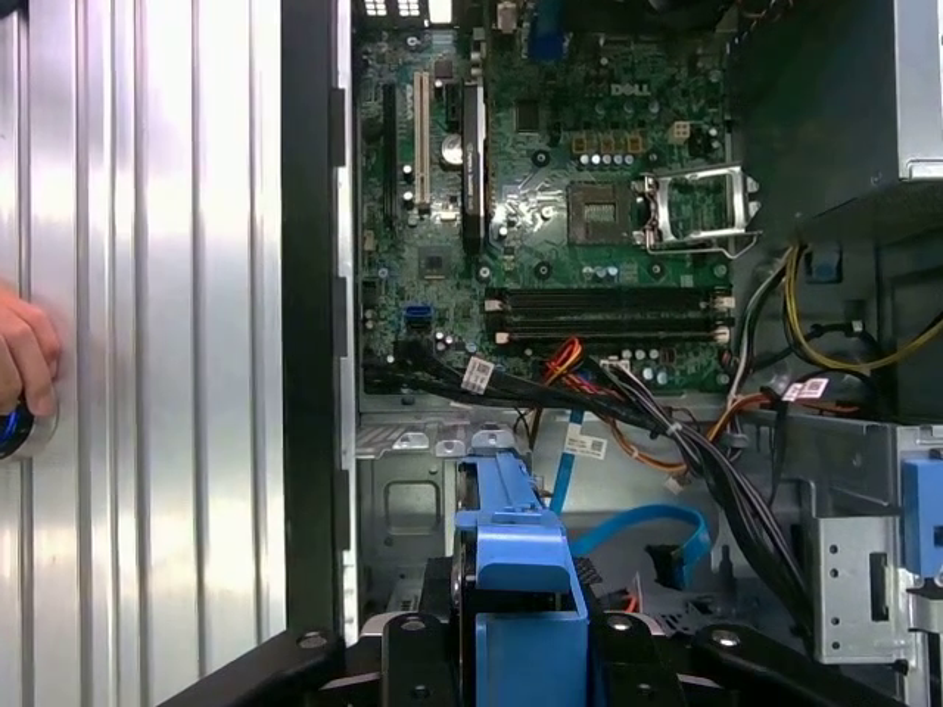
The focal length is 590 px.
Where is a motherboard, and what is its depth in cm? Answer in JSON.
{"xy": [503, 158], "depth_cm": 38.8}
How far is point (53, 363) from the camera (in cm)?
39.0
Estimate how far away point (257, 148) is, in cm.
40.3
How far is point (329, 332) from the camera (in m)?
0.226
